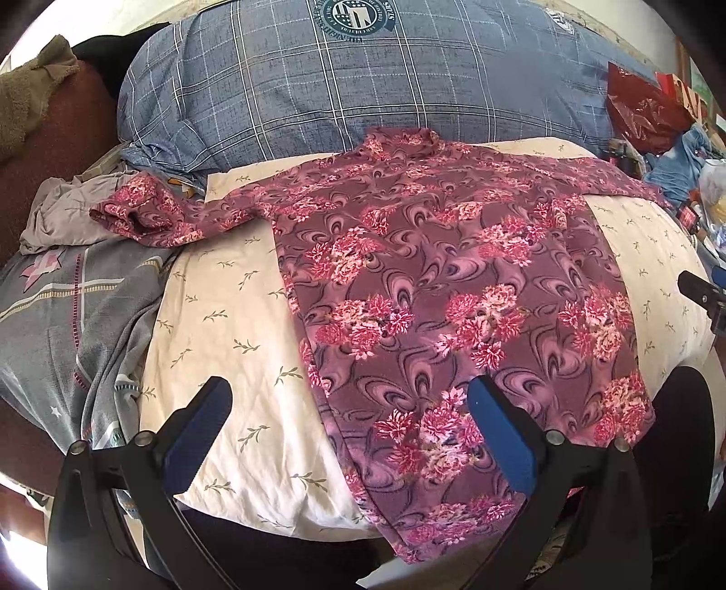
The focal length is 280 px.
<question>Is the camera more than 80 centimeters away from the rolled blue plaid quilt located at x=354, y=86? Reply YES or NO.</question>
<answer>NO</answer>
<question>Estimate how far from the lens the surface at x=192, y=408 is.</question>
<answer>8 centimeters</answer>
